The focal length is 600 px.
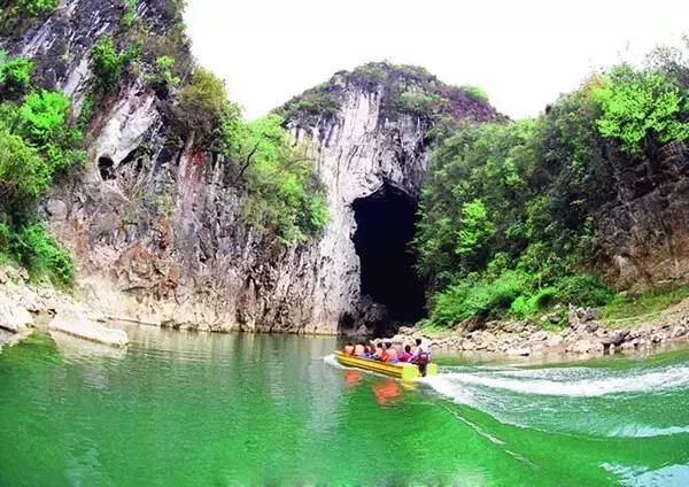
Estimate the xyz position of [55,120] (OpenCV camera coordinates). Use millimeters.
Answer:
(-12868, -5500, 26516)

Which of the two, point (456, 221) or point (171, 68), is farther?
point (456, 221)

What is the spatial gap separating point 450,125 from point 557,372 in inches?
1466

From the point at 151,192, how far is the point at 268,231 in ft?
29.8

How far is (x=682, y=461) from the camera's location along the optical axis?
801 centimetres

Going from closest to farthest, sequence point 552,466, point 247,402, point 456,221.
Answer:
point 552,466 < point 247,402 < point 456,221

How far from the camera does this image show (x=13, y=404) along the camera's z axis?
347 inches

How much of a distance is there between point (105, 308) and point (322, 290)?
790 inches

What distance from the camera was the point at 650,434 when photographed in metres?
9.32

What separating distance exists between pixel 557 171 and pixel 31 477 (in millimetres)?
30221

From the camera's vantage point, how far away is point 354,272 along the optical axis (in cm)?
4925

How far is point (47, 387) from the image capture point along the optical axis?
33.4 feet

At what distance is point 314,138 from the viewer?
49.0 metres

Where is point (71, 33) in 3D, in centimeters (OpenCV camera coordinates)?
(-1303, -1001, 2844)

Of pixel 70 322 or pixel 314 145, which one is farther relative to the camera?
pixel 314 145

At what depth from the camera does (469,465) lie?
8414 millimetres

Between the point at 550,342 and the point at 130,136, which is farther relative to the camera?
the point at 130,136

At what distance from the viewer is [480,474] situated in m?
8.01

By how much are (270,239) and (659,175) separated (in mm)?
23212

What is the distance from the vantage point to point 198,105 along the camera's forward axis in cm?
3328

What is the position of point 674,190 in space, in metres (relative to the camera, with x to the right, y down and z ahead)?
(12.79, -2.07, 23.06)

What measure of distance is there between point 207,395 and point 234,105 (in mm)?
27225

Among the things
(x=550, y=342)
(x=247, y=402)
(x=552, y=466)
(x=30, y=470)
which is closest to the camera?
(x=30, y=470)
